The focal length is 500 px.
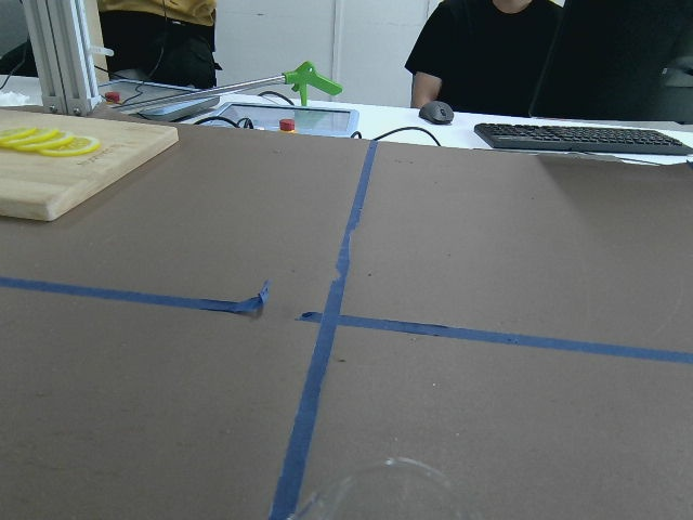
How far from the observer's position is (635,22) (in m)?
0.632

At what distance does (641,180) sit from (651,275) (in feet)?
0.817

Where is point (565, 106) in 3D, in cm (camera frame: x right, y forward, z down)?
(29.8, 68.5, -20.8)

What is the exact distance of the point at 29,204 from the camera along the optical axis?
39.6 centimetres

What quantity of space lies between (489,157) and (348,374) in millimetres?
439

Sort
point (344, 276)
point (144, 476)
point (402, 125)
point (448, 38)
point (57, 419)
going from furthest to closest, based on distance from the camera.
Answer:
point (448, 38) > point (402, 125) > point (344, 276) > point (57, 419) > point (144, 476)

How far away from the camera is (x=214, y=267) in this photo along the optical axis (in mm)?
358

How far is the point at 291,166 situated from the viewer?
0.553 m

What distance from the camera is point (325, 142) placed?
643mm

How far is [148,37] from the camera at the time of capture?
1.607m

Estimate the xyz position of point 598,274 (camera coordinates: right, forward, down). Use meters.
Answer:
(0.192, 0.383, 0.013)

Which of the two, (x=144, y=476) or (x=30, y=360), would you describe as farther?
(x=30, y=360)

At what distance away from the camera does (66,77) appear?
2.071ft

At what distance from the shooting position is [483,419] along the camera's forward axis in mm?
248

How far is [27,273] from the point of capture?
0.336 metres

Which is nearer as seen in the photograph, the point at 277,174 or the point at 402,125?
the point at 277,174

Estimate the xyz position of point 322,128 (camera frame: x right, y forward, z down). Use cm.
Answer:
(-5.0, 97.0, -25.2)

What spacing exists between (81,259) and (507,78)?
146.4cm

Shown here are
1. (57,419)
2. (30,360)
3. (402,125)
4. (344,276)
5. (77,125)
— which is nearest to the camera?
(57,419)

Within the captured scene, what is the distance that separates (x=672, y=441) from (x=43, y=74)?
74.3cm

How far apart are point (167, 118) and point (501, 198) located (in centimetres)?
77.7

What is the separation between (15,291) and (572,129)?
113.8 cm

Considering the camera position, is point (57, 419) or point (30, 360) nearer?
point (57, 419)
